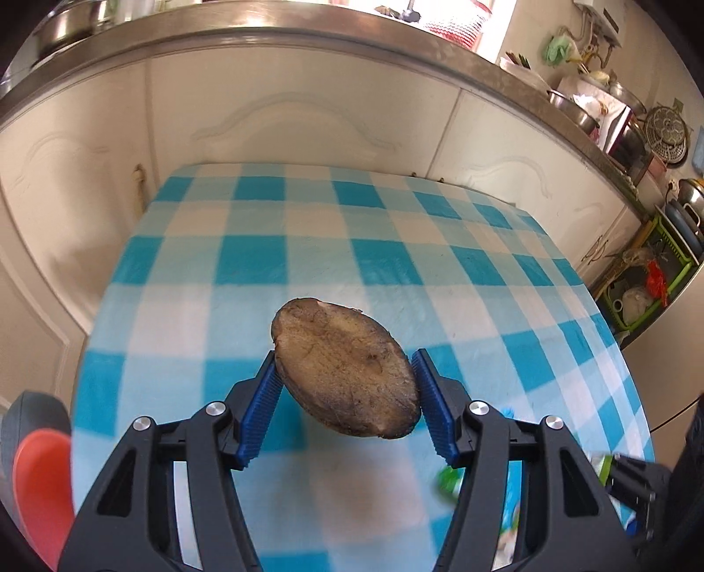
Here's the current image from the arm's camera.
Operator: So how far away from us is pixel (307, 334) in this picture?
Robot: 11.5 centimetres
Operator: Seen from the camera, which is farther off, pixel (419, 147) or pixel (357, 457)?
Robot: Pixel (419, 147)
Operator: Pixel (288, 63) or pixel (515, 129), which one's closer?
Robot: Pixel (288, 63)
